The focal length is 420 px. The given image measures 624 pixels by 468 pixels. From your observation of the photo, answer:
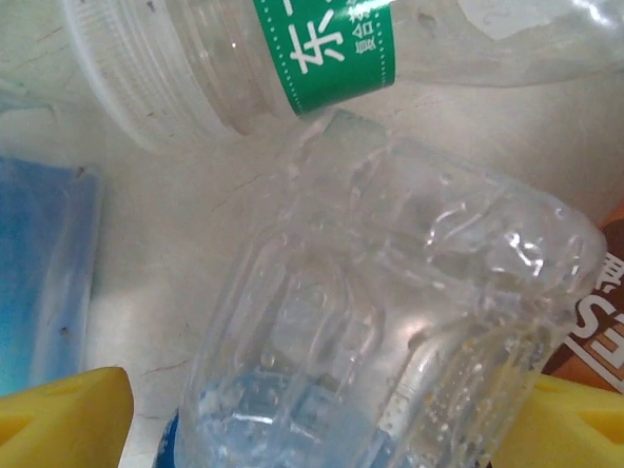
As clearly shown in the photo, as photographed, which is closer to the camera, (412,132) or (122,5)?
(122,5)

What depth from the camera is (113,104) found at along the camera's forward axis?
0.067m

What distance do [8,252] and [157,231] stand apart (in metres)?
0.040

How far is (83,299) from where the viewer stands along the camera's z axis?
11.8 cm

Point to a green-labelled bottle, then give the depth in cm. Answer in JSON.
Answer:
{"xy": [285, 53], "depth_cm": 6.2}

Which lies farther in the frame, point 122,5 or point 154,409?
point 154,409

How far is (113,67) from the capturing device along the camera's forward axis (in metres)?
0.064

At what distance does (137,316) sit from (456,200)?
0.095m

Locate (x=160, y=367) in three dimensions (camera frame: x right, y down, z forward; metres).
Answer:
(-0.046, 0.041, 0.124)

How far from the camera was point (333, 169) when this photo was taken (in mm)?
108

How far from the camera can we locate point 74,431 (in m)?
0.070

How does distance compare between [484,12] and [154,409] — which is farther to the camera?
[154,409]

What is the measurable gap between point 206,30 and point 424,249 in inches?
2.77

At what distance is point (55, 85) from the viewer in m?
0.103

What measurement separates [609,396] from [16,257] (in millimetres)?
140

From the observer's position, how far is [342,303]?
0.332ft

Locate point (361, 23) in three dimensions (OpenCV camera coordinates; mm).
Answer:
(7, -31, 60)

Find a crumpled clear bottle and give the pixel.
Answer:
(390,327)

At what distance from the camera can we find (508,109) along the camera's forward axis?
10.7 centimetres
